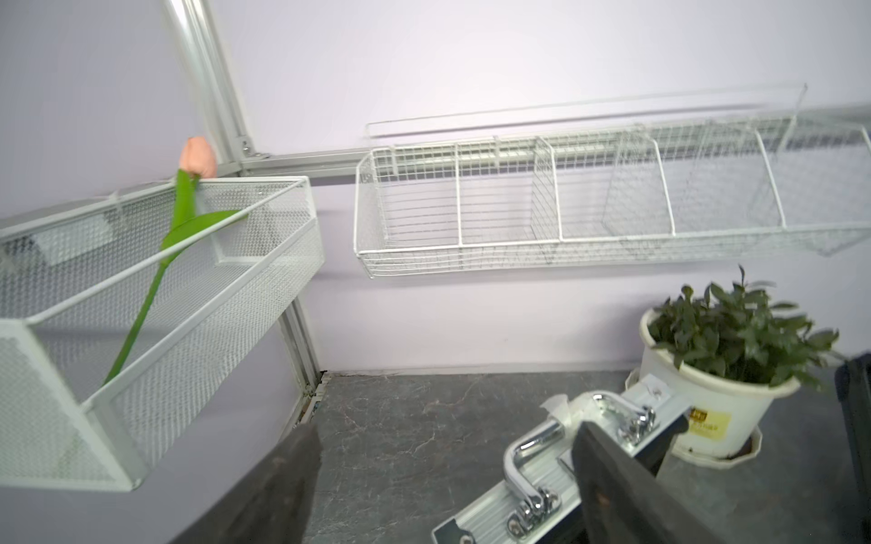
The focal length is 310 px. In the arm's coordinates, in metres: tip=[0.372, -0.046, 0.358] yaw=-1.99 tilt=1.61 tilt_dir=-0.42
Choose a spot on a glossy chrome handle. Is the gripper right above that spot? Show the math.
Glossy chrome handle: at (527, 441)
Where the gripper would land: below the picture
Offset right in the picture ≈ 0.047 m
Offset up in the picture ≈ 0.065 m
Picture right, in the arm's axes = (cos(yaw), sin(yaw)) = (cos(-1.99), sin(-1.99)) = (-0.407, -0.913)
Picture up, in the arm's axes = (-sin(yaw), cos(yaw)) = (0.913, -0.407)
Move = offset right × picture right + offset up × picture up = 0.047 × (-0.407, -0.913) + 0.065 × (0.913, -0.407) = (0.040, -0.069) m
Target = tip + move = (0.372, -0.046) + (0.040, -0.069) = (0.412, -0.115) m
Length of the move = √(0.040² + (-0.069)²) = 0.080 m
Lined up (within 0.02 m)? 0.080 ≥ 0.02, so no
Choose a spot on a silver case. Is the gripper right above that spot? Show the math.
Silver case: at (488, 508)
Where the gripper would land: below the picture
Offset right in the picture ≈ 0.019 m
Offset up in the picture ≈ 0.038 m
Picture right, in the arm's axes = (cos(yaw), sin(yaw)) = (cos(-1.99), sin(-1.99)) = (-0.407, -0.913)
Picture up, in the arm's axes = (-sin(yaw), cos(yaw)) = (0.913, -0.407)
Move = offset right × picture right + offset up × picture up = 0.019 × (-0.407, -0.913) + 0.038 × (0.913, -0.407) = (0.027, -0.033) m
Target = tip + move = (0.372, -0.046) + (0.027, -0.033) = (0.399, -0.079) m
Length of the move = √(0.027² + (-0.033)²) = 0.043 m
Lined up (within 0.02 m)? 0.043 ≥ 0.02, so no
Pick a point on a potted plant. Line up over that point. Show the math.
Potted plant: at (726, 366)
Where the gripper would land: below the picture
Offset right in the picture ≈ 0.321 m
Offset up in the picture ≈ 0.215 m
Picture right, in the arm's axes = (cos(yaw), sin(yaw)) = (cos(-1.99), sin(-1.99)) = (-0.407, -0.913)
Picture up, in the arm's axes = (-sin(yaw), cos(yaw)) = (0.913, -0.407)
Move = offset right × picture right + offset up × picture up = 0.321 × (-0.407, -0.913) + 0.215 × (0.913, -0.407) = (0.066, -0.381) m
Target = tip + move = (0.372, -0.046) + (0.066, -0.381) = (0.438, -0.427) m
Length of the move = √(0.066² + (-0.381)²) = 0.387 m
Lined up already (within 0.02 m)? 0.387 ≥ 0.02, so no
